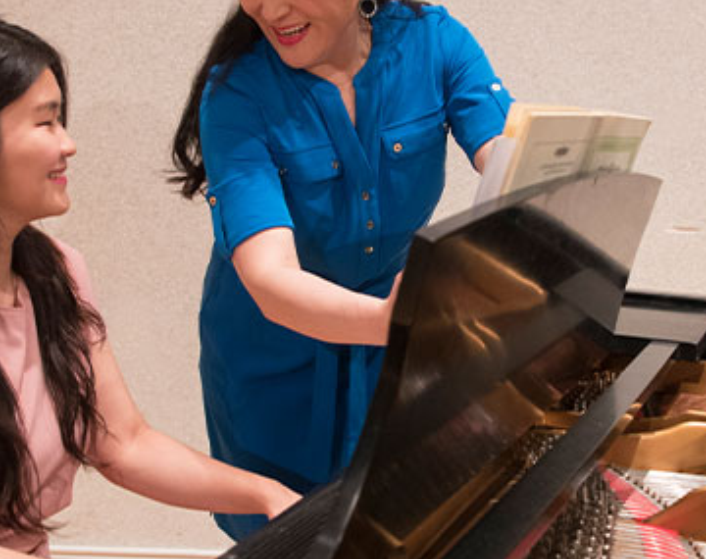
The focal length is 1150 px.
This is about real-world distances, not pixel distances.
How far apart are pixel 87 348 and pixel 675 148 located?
1.88m

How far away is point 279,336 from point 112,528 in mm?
1624

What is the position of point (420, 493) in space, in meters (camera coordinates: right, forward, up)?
(0.06, 1.08, -0.20)

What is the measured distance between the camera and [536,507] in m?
1.11

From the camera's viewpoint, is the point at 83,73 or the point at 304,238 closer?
the point at 304,238

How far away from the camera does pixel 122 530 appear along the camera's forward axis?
3411mm

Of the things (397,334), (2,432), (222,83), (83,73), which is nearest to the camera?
(397,334)

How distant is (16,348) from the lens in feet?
5.08

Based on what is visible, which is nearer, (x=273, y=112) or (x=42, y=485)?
(x=42, y=485)

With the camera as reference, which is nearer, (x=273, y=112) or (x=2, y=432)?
(x=2, y=432)

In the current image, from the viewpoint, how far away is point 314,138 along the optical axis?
6.13 ft

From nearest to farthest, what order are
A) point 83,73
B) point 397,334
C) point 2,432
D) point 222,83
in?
point 397,334 → point 2,432 → point 222,83 → point 83,73

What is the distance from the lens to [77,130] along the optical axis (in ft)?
10.5

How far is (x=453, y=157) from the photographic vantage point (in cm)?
309

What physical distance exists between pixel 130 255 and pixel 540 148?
2161 mm

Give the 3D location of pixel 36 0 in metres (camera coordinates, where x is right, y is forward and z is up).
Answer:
(-0.86, 3.15, 0.76)

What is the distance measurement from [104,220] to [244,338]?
1.30 metres

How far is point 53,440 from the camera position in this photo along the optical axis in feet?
5.16

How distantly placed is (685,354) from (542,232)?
27.6 inches

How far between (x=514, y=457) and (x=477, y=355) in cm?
31

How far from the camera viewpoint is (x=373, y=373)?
6.72 ft

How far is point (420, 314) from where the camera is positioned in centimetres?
95

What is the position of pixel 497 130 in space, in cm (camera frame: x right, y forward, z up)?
(25, 199, 26)
